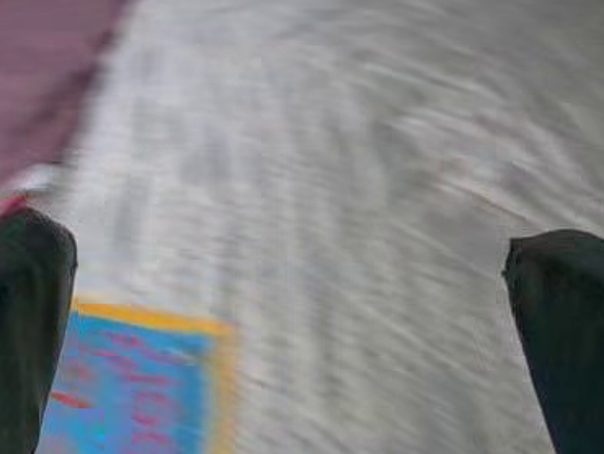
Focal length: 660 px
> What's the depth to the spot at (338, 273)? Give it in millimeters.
About 498 mm
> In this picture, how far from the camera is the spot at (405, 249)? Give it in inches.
About 21.1 in
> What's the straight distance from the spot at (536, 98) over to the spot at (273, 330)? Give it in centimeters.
About 50.4 cm
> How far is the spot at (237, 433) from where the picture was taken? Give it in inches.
About 14.8 in
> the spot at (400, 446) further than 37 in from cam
No
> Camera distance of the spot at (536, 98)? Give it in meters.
About 0.794 m
